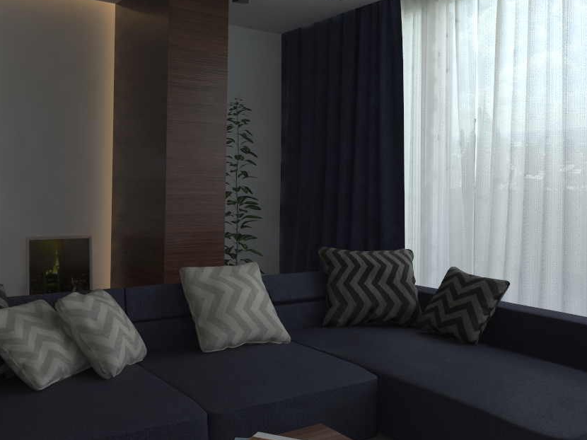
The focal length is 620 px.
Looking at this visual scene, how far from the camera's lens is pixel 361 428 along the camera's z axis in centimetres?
270

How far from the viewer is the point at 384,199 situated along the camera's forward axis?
4.76 metres

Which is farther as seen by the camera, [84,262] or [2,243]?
[84,262]

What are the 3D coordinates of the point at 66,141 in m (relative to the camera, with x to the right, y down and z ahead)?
(-1.78, -0.62, 4.88)

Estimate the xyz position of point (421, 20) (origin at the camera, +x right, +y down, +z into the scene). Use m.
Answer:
(0.95, -1.48, 4.56)

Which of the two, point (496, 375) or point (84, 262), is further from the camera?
point (84, 262)

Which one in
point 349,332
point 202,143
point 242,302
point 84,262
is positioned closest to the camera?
point 242,302

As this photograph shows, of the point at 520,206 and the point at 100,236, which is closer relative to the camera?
the point at 520,206

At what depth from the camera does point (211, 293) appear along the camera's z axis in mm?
3087

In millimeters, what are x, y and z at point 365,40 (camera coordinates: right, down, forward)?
(578, -1428, 4905)

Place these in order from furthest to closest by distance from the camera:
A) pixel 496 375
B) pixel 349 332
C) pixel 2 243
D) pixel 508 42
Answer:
pixel 2 243, pixel 508 42, pixel 349 332, pixel 496 375

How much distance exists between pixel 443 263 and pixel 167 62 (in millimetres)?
2351

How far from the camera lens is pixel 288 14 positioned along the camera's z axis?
5145 mm

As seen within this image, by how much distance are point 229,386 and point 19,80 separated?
3275 millimetres

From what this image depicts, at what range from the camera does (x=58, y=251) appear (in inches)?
192

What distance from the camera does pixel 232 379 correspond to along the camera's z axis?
2.60 meters

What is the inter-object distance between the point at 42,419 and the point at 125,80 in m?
3.17

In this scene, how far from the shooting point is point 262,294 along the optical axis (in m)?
3.24

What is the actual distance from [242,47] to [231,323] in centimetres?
330

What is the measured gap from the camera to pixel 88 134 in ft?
16.3

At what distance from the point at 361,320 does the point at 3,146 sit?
2.96 meters

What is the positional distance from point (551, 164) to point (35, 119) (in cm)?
368

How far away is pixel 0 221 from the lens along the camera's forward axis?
4.64 meters
